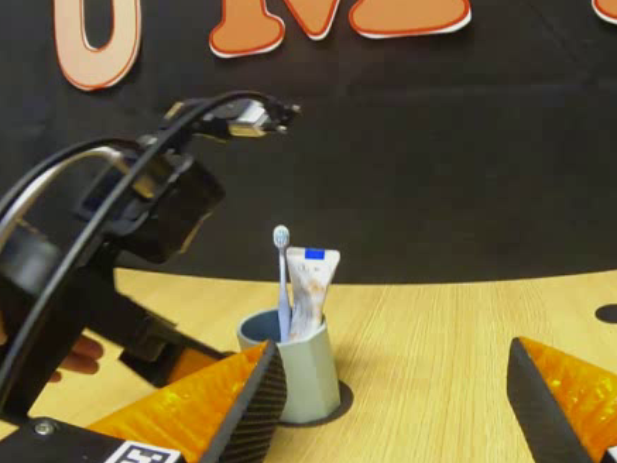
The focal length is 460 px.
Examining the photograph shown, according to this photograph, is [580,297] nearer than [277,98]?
Yes

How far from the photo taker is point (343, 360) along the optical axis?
0.46m

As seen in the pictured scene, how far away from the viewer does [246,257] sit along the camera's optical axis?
2.322ft

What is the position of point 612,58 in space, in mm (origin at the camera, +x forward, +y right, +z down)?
(392, 343, -214)

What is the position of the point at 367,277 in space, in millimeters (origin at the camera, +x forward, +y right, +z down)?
(645, 83, 76)

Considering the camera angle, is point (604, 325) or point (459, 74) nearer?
point (604, 325)

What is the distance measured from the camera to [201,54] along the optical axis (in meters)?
0.59

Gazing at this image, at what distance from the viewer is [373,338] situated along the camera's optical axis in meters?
0.49

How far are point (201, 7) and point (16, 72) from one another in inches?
20.93

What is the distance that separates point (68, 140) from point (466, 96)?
71.4cm

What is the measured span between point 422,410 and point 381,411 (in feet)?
0.11

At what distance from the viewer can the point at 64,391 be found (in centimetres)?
41.9

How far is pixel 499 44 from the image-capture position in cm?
43.8

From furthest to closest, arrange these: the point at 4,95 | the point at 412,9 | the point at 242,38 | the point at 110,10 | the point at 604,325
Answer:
the point at 4,95 > the point at 110,10 > the point at 242,38 > the point at 412,9 > the point at 604,325

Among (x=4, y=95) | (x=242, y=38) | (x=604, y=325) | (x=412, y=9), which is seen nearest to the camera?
(x=604, y=325)

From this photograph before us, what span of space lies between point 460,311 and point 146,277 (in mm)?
538

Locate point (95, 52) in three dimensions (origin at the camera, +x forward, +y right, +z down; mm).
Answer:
(669, -388, -325)

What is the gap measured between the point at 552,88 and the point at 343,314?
0.40 metres

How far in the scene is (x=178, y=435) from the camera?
0.10 metres

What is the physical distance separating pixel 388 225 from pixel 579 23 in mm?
380

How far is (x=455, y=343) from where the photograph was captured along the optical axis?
44.7 centimetres

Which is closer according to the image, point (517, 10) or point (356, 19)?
point (517, 10)

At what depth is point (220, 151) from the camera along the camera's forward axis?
644mm
